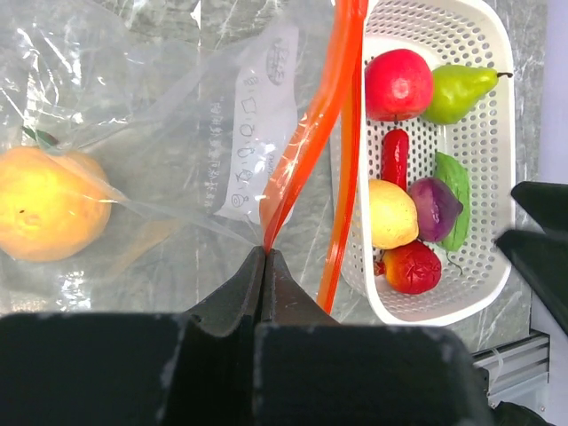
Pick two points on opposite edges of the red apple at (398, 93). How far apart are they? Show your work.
Real size ≈ 7.3 cm
Endpoints: (398, 49), (398, 120)
Size in the image = 120 − 49 = 71 px
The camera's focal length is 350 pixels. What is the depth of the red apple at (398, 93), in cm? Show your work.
Depth = focal length × real size ÷ size in the image = 350 × 7.3 ÷ 71 = 36.0 cm
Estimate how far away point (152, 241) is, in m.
0.322
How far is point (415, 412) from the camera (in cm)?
2.8
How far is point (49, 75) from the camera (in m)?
0.278
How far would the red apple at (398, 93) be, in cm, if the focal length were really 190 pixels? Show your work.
Depth = focal length × real size ÷ size in the image = 190 × 7.3 ÷ 71 = 19.5 cm
